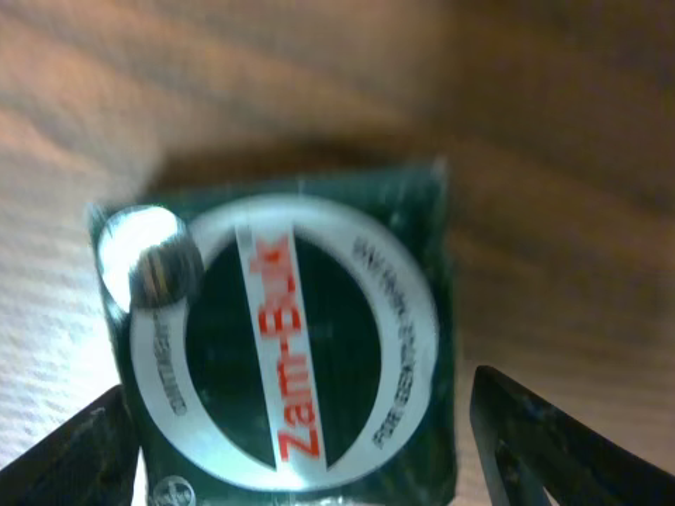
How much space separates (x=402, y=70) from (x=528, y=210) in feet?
0.136

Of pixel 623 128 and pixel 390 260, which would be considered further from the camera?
pixel 623 128

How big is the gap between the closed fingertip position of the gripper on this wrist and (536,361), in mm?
60

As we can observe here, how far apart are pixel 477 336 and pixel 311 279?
0.167 feet

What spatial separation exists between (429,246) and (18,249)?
0.292 ft

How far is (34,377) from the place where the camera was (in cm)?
10.1

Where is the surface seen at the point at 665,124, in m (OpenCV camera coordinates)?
(0.071, -0.028, 0.106)

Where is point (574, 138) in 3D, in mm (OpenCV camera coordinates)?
(51, -25, 105)

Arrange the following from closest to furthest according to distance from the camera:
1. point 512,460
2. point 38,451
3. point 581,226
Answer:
point 38,451 → point 512,460 → point 581,226

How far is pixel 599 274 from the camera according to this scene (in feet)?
0.364

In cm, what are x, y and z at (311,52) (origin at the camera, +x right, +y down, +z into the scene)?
(-0.6, -4.2, 9.6)

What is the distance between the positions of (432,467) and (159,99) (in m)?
0.092

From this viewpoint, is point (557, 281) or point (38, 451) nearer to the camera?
point (38, 451)

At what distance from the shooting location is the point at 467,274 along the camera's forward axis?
0.353ft

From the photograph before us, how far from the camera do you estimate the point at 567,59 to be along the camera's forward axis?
0.334 ft

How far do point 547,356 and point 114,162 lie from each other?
4.30 inches

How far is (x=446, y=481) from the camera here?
8.9cm

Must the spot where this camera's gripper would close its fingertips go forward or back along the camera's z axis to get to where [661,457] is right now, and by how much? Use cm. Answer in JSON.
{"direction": "forward", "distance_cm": 2.6}

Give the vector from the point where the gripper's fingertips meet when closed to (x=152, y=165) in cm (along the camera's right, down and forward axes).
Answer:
(-3.1, -5.4, 0.2)

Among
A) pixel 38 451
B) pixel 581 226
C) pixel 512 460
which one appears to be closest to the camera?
pixel 38 451

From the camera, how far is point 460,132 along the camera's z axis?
10.2 cm

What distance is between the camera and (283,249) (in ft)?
0.257

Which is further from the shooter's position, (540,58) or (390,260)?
(540,58)

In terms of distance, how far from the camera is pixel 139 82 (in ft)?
0.305

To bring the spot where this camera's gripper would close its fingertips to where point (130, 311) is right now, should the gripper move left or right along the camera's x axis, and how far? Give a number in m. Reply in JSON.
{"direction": "left", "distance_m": 0.026}

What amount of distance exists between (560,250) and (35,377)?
126mm

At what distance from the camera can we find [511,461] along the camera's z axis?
0.087 m
